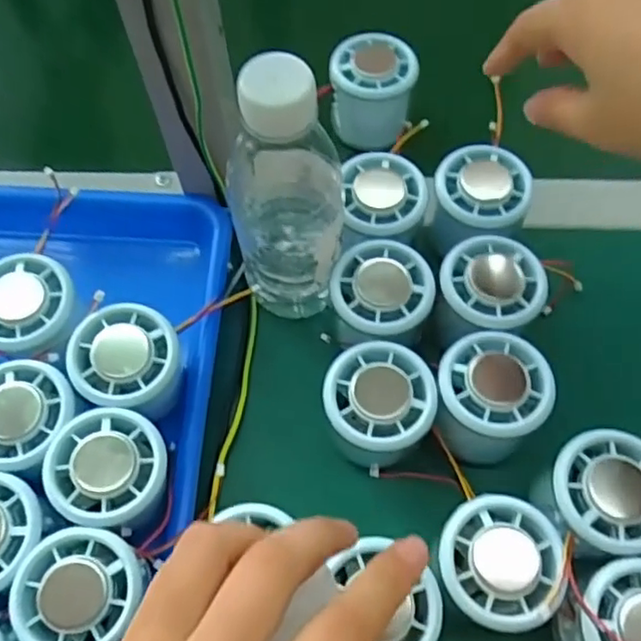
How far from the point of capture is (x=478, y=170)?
0.379 meters

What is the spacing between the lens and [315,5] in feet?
2.387

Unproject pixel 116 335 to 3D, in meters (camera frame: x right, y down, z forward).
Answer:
(-0.106, 0.008, 0.331)

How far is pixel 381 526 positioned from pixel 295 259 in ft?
0.557

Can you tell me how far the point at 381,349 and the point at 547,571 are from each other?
0.131 m

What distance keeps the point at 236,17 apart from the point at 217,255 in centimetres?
43.8

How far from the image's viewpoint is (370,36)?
17.33 inches

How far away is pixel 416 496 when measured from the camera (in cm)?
38.8

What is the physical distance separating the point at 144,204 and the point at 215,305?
9.3 cm

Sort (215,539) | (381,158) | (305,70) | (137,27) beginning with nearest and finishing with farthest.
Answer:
(215,539) → (305,70) → (137,27) → (381,158)

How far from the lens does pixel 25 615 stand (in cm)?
28.3

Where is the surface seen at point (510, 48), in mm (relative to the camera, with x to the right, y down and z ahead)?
(86, -123, 287)

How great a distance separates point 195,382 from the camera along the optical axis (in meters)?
0.361

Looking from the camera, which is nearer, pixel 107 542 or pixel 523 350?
pixel 107 542

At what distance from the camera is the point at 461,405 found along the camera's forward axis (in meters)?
0.320

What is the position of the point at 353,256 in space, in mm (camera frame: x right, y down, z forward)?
(19, -36, 360)

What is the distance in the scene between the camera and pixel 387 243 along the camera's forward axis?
36.2 cm

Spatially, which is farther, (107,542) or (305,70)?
(107,542)

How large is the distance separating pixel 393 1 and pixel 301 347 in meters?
0.503

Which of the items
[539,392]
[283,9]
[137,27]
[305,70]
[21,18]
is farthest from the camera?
[21,18]

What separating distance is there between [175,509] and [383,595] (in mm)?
159

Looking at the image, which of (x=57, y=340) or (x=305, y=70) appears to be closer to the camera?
(x=305, y=70)

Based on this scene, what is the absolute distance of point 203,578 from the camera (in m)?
0.201
